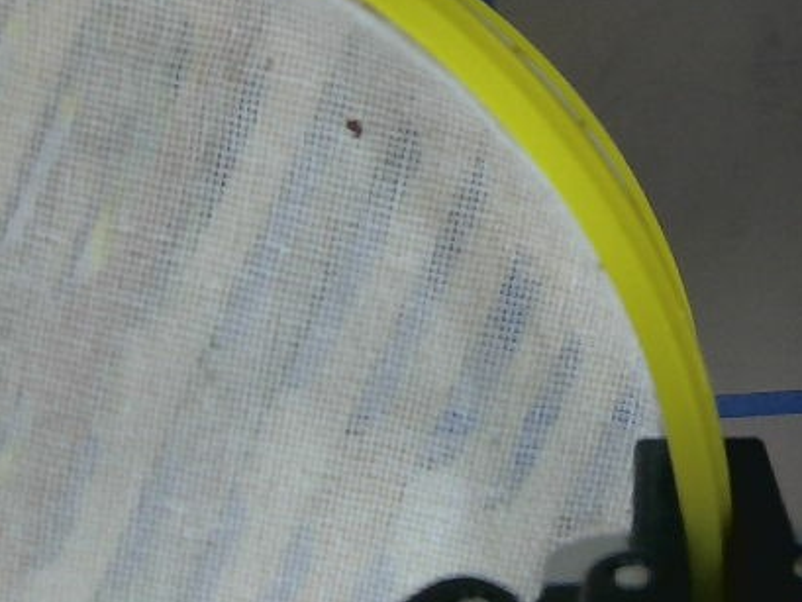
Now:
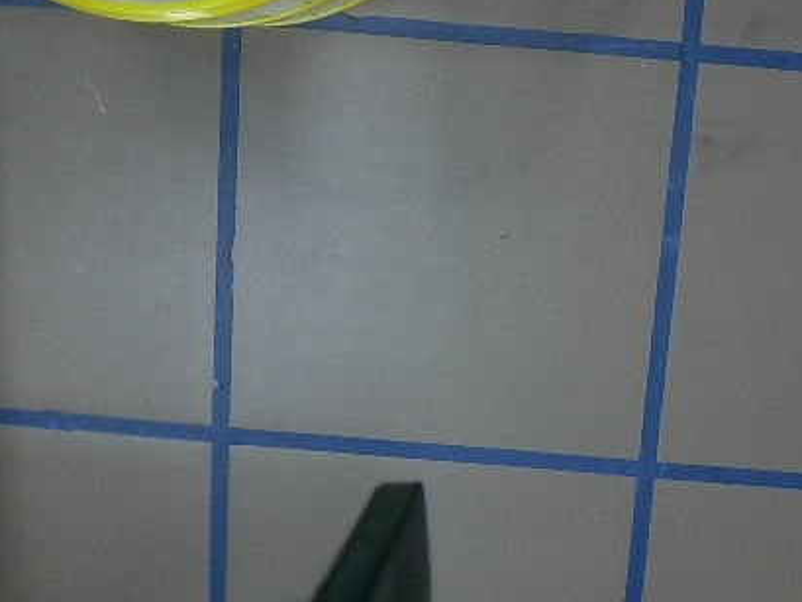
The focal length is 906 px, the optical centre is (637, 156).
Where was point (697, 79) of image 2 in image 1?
hidden
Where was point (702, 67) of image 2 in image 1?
hidden
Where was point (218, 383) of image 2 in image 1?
out of view
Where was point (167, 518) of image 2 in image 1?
out of view
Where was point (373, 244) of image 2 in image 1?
out of view
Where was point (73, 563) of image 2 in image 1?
out of view
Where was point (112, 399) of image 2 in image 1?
out of view
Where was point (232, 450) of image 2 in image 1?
out of view
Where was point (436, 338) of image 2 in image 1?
out of view
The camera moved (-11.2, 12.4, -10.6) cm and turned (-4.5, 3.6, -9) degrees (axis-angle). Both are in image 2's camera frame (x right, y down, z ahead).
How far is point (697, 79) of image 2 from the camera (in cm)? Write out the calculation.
Same point in image 1: hidden, so can't triangulate
Depth by eye ≈ 48.5 cm
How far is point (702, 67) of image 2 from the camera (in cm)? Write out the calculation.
Same point in image 1: hidden, so can't triangulate
Depth by eye ≈ 48.4 cm
